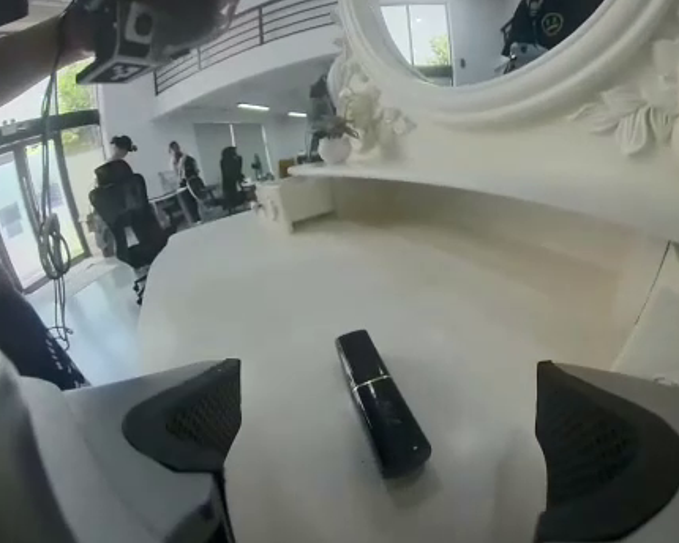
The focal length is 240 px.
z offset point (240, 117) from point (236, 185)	0.99m
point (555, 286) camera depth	0.16m
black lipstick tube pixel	(381, 406)
